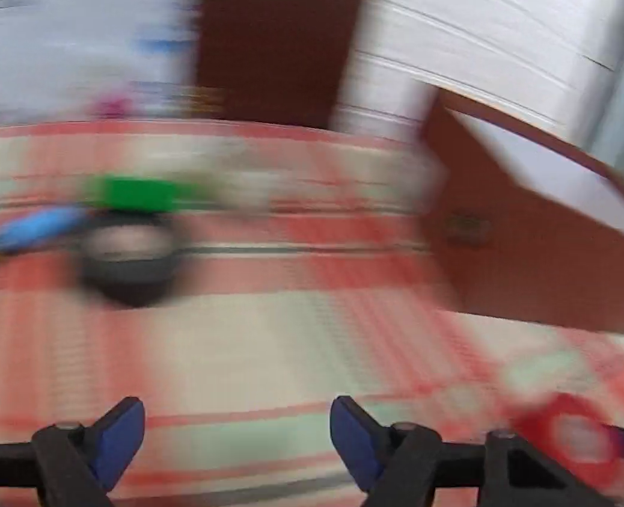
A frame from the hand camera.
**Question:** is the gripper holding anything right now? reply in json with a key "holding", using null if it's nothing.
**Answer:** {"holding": null}

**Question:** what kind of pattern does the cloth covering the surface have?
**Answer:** it has a plaid pattern with red, cream, pale green and dark stripes.

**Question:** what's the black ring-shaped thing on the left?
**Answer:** it looks like a roll of black tape.

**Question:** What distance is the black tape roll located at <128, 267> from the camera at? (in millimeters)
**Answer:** 230 millimetres

